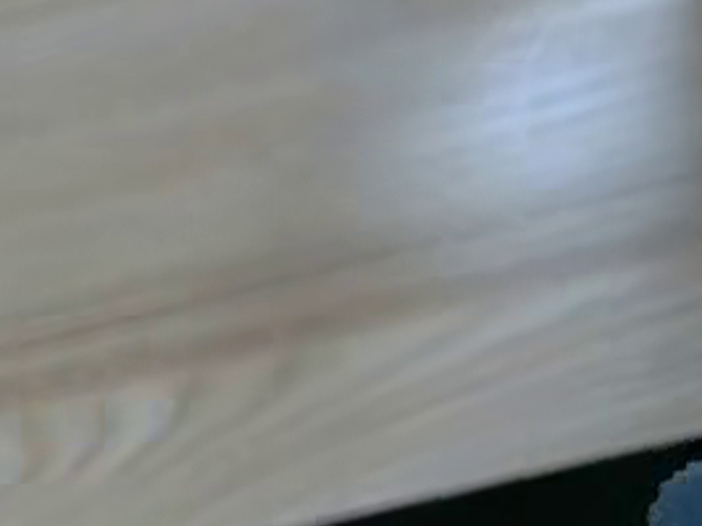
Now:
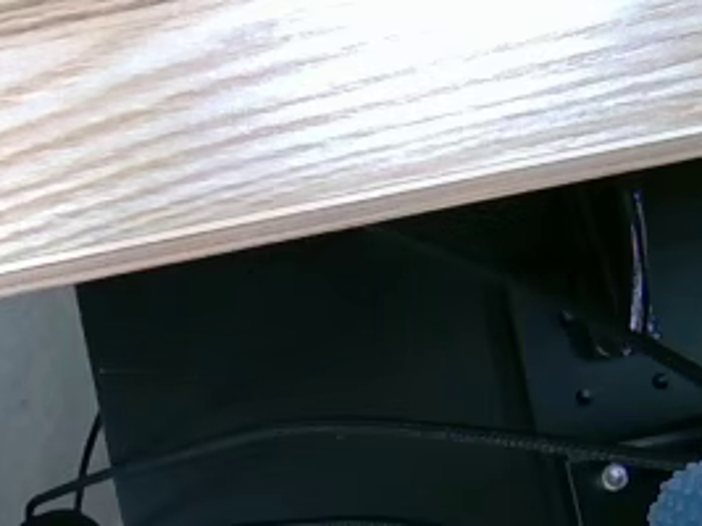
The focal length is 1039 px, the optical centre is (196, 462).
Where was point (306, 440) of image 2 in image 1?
out of view
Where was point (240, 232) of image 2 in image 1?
[582, 460]
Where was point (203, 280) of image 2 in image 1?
hidden
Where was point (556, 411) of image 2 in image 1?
out of view
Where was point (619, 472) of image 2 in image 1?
out of view
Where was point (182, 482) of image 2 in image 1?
out of view
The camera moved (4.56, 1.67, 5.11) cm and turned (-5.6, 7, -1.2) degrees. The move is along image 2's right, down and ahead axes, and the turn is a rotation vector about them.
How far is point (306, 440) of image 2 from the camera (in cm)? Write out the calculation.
Same point in image 1: out of view, so can't triangulate
Depth ≈ 38.8 cm
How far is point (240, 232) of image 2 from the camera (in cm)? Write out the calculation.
Same point in image 1: (582, 460)
Lens distortion: small
Corrected for the turn = (582, 460) rotated by (5.6, -7, 1.2) degrees = (445, 366)
Disparity in x = 445 - 240 = 205 px
Pixels from centre = 445 - 196 = 249 px
Depth = (focal length · move right - pixels from centre · move ahead) / disparity = (1039 · 4.56 - 249 · 5.11) / 205 = (4737.84 - 1272.39) / 205 = 3465.45 / 205 = 16.9 cm
